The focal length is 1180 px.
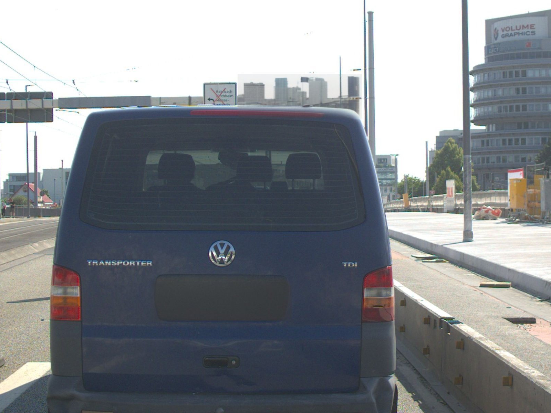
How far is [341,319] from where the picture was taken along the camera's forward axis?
578cm

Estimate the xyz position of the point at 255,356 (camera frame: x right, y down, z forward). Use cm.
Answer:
(-10, 73, 576)

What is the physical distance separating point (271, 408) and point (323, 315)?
0.51 meters

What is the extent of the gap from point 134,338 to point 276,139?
3.91 feet

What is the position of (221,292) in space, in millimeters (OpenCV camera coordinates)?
(-261, 415, 5765)

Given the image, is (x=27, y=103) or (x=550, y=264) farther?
(x=27, y=103)

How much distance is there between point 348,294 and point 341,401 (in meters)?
0.52

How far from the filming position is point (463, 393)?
8328 mm

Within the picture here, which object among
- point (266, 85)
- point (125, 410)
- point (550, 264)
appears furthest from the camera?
point (266, 85)

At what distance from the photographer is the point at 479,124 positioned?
2819cm

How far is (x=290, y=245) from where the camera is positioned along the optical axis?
581 cm

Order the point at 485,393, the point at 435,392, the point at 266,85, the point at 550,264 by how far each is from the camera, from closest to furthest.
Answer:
1. the point at 485,393
2. the point at 435,392
3. the point at 550,264
4. the point at 266,85

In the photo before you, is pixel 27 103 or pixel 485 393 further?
pixel 27 103

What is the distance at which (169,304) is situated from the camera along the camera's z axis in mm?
5781

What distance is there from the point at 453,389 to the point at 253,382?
335cm

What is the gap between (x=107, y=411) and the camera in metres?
5.69

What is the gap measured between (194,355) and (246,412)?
14.6 inches

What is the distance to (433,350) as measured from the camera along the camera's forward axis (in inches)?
377

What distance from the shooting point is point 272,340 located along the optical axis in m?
5.76

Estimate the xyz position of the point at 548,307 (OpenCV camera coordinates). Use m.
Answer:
(3.67, 1.34, 15.88)

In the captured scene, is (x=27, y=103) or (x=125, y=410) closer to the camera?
(x=125, y=410)

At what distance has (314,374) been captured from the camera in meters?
5.73

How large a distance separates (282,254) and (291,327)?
0.36 m
